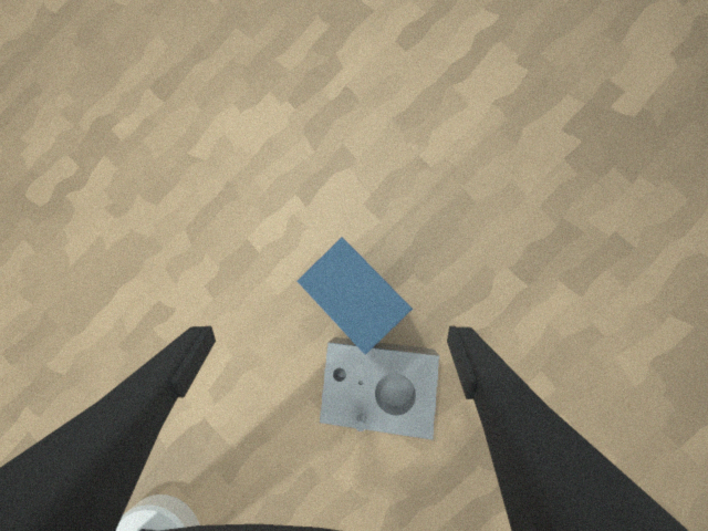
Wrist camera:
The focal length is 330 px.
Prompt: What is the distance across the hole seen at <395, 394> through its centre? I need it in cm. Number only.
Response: 3.6

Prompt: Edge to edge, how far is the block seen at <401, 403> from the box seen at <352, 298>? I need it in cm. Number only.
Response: 1.1

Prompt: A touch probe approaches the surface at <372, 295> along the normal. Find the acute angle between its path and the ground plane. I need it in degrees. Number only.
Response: 90

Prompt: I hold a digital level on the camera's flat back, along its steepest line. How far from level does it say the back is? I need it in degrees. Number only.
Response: 8

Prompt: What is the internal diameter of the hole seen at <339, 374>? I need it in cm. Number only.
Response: 1.2

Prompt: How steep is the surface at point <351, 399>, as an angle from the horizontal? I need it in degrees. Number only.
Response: 0

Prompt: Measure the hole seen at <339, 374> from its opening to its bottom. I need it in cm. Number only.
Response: 1.6

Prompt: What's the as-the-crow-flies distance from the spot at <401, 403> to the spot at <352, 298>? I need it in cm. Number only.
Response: 16.0

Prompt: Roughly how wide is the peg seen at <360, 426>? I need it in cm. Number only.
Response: 0.8

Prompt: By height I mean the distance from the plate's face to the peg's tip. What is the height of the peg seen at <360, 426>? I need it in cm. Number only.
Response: 1.8

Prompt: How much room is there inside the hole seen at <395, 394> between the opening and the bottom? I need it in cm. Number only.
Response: 2.4

